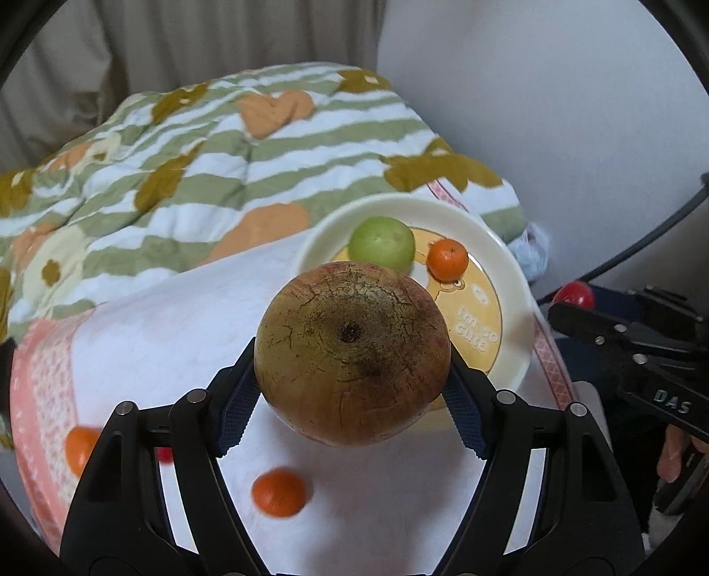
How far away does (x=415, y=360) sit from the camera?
0.07 meters

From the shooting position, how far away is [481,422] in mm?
62

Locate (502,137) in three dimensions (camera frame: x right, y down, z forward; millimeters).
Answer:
(418, -373, 610)

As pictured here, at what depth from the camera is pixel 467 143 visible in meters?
0.74

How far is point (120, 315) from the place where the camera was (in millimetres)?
194

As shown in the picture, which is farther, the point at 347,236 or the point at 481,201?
the point at 481,201

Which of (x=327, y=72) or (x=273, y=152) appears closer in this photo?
(x=273, y=152)

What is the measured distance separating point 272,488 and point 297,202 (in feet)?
1.38

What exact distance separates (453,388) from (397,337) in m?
0.03

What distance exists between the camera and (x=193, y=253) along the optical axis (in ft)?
1.37

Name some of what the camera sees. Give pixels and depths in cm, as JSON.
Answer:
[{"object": "large brownish-red apple", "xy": [352, 355], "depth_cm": 7.2}, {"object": "cream plate", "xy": [496, 260], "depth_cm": 22.8}]

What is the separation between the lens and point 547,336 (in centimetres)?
20.8

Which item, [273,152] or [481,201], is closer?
[481,201]

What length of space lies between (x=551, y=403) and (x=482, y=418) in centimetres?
20.9

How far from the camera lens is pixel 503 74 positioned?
0.50 metres

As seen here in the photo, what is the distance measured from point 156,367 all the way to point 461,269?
27.1cm

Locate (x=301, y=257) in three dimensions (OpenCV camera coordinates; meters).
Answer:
(-0.038, -0.010, 0.197)

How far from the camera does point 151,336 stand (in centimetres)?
18.6
